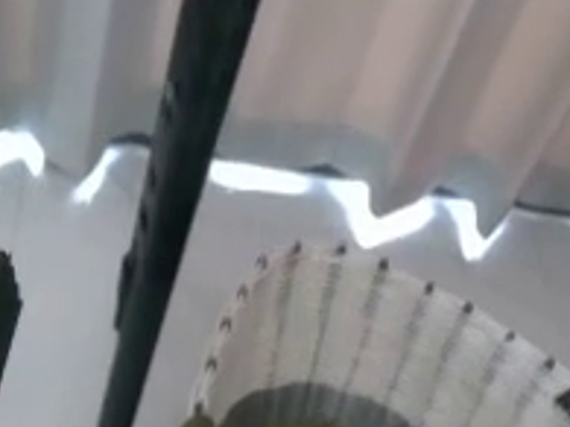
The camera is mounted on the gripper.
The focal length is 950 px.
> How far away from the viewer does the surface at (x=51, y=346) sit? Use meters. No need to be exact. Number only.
1.15
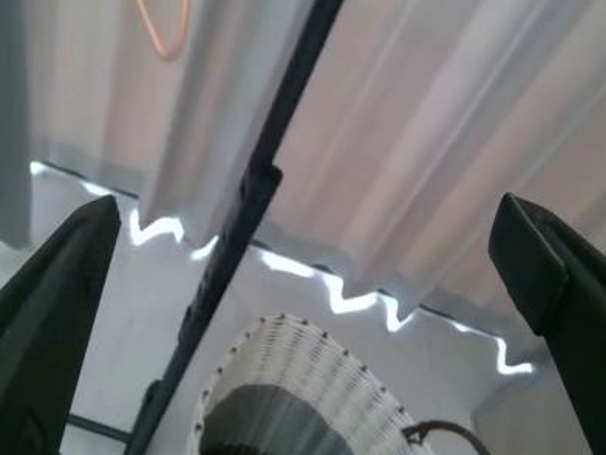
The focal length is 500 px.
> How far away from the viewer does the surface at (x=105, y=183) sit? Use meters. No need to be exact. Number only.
1.37
